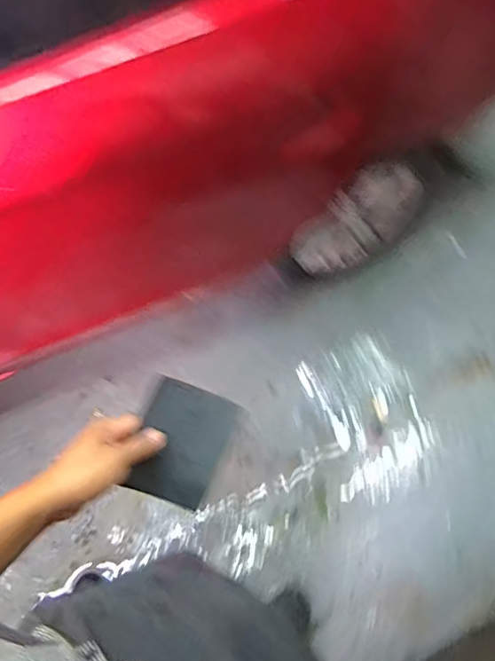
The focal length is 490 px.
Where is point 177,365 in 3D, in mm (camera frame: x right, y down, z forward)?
(-228, 114, 1609)

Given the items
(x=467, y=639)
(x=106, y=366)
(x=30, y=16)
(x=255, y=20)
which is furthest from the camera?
(x=106, y=366)

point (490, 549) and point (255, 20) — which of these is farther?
point (490, 549)

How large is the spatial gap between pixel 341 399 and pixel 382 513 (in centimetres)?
34.6

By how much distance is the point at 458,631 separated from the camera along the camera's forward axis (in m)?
1.266

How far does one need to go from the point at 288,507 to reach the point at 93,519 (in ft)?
1.846

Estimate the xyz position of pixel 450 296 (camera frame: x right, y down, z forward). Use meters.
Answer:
(0.662, -0.110, 1.636)

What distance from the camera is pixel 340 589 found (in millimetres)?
1336

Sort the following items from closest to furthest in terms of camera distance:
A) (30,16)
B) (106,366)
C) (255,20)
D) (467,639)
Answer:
(255,20) < (30,16) < (467,639) < (106,366)

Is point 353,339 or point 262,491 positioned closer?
point 262,491

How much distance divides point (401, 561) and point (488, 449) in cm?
44.0

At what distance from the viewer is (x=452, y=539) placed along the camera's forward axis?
4.409 ft

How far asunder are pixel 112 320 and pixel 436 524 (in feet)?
3.424

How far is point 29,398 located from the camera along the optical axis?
5.122 ft

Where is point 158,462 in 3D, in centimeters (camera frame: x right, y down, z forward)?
(-10.1, 15.0, 55.7)

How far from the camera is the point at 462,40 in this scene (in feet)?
5.339

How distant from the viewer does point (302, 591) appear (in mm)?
1325

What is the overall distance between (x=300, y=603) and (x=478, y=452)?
2.280ft

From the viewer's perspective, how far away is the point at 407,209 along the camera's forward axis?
5.314 ft

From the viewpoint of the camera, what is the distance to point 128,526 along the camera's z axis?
1.409 meters

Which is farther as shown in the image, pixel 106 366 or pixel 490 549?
pixel 106 366

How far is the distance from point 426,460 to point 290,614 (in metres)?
0.570

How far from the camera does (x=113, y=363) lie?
5.234ft
